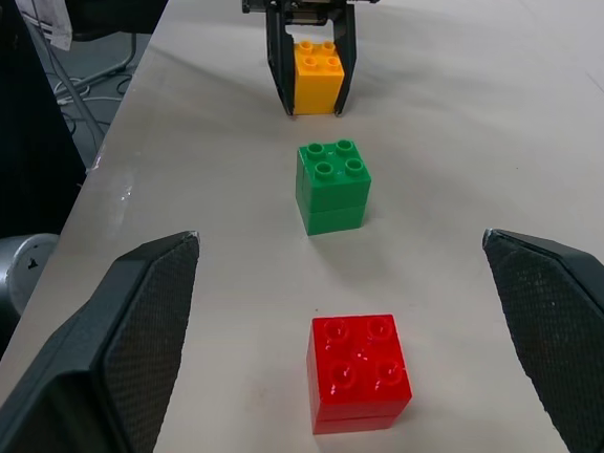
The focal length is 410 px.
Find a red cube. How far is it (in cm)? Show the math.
Position in the image: (358, 368)
Opposite edges: (354, 316), (363, 430)
Apparent span = √((363 - 354)² + (430 - 316)²) = 114 px
Actual span ≈ 4.3 cm
Depth = focal length · actual span / apparent span = 410 · 4.3 / 114 = 15.5 cm
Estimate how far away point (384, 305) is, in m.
0.20
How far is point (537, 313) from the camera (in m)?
0.08
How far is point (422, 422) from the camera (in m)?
0.16
